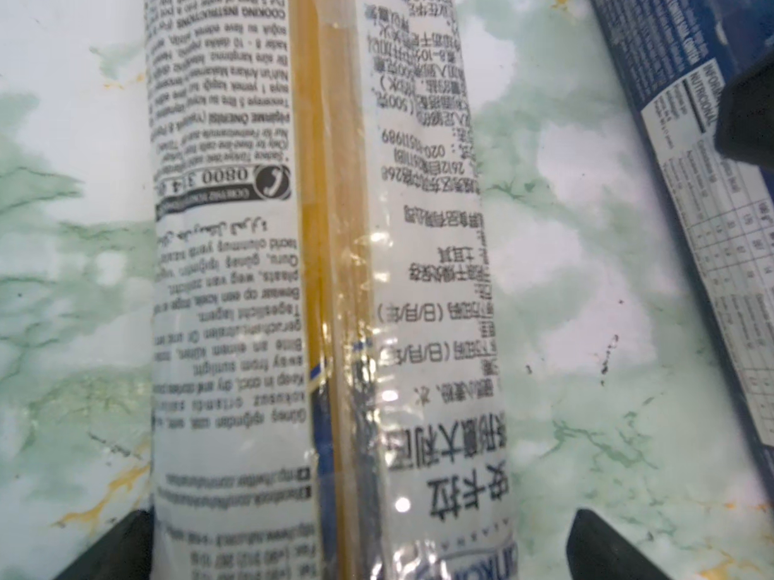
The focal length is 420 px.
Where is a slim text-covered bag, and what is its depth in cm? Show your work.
Position in the image: (238, 266)
Edge pixels: (155, 317), (493, 315)
Apparent span = √((493 - 155)² + (317 - 315)²) = 338 px
Actual span ≈ 7.0 cm
Distance from the camera = focal length × actual span / apparent span = 420 × 7.0 / 338 = 8.7 cm
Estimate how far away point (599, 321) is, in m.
0.127
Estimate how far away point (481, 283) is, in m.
0.091
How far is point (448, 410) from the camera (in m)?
0.082
